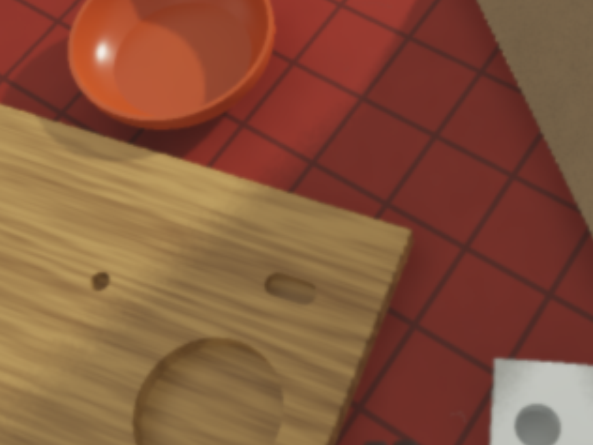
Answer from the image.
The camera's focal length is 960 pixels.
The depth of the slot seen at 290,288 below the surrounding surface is 5 mm.
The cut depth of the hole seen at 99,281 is 5 mm.
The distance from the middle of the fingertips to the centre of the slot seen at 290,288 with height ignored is 105 mm.
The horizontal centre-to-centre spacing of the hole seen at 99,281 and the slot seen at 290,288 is 68 mm.
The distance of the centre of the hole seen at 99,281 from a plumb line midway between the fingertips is 151 mm.
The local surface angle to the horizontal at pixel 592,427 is 0 deg.
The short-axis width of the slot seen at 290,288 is 9 mm.
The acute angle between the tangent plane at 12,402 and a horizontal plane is 0 deg.
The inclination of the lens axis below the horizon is 63 deg.
